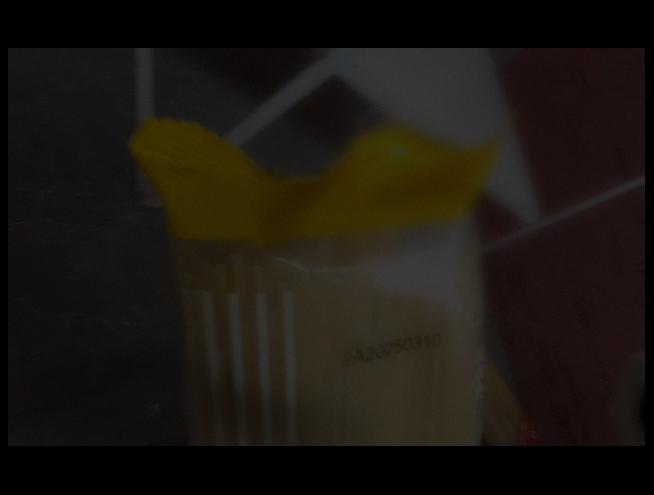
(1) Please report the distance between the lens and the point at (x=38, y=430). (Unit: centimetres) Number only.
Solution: 23.3
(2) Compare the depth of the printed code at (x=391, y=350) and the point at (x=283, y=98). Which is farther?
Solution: point at (x=283, y=98)
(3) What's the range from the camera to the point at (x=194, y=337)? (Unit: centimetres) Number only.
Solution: 11.2
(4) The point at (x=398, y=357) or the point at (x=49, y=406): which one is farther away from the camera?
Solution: point at (x=49, y=406)
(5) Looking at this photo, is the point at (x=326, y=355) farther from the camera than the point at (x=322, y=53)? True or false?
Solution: false
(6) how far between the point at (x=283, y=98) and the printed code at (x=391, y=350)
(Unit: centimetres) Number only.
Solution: 17.1
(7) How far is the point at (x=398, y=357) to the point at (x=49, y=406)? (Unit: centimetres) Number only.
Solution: 19.7
